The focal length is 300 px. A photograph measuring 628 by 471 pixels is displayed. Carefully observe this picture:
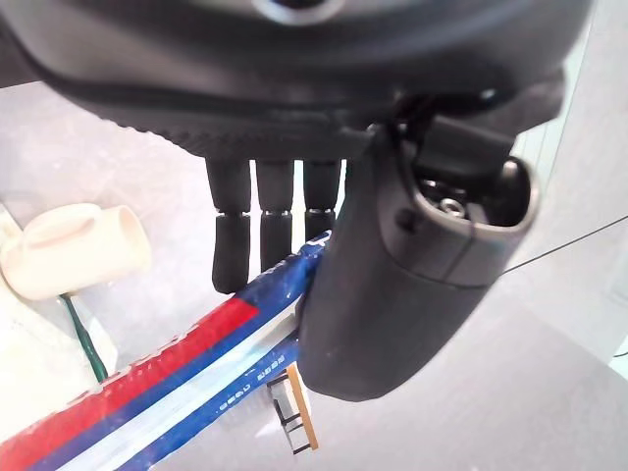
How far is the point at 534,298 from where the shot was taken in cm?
75.7

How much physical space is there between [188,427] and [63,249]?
0.980ft

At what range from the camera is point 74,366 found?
389 millimetres

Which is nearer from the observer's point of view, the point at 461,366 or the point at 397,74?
the point at 397,74

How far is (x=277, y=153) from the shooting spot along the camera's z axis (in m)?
0.072

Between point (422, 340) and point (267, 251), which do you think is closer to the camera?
point (422, 340)

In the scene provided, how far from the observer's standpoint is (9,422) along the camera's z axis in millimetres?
262

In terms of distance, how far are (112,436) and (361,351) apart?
0.074 meters

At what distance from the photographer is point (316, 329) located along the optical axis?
8.7 cm

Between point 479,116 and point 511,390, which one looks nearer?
point 479,116

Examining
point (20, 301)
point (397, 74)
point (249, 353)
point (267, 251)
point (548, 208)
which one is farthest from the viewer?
point (548, 208)

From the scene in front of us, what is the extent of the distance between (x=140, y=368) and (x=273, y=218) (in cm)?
7.5

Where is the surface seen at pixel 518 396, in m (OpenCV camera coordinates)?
(0.557, 0.411, 0.804)

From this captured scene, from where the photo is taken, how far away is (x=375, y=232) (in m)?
0.059

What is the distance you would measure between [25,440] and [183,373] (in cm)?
4.7

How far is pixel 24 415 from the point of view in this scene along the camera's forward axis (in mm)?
282

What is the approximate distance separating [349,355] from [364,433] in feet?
2.410

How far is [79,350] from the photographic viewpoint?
1.350 feet

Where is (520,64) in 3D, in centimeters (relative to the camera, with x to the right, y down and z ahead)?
(3.0, -2.7, 4.3)

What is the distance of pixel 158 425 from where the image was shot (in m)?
0.087

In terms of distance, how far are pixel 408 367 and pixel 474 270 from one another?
0.035m

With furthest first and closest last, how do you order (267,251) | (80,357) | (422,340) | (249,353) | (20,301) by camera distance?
1. (80,357)
2. (20,301)
3. (267,251)
4. (249,353)
5. (422,340)

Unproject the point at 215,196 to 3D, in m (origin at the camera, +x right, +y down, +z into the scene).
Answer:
(-0.043, -0.022, 0.129)
